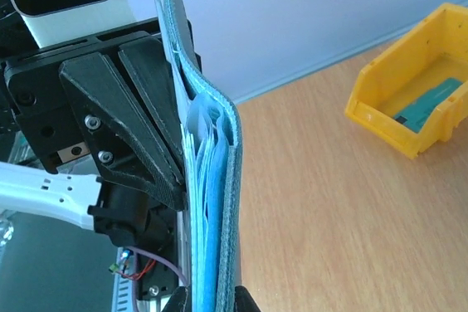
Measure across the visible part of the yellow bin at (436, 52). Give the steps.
True size ~ 13.1 cm
Opposite edges: (395, 42), (458, 122)
Size in pixels = sqrt((458 - 395)**2 + (122 - 42)**2) = 102 px
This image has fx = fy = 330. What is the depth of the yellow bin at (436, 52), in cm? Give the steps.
Depth = focal length * true size / size in pixels = 330 * 13.1 / 102 = 42.4 cm
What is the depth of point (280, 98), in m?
0.584
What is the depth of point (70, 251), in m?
0.631
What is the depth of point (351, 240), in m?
0.408
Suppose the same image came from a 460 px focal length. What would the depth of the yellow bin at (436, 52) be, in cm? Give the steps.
Depth = focal length * true size / size in pixels = 460 * 13.1 / 102 = 59.1 cm
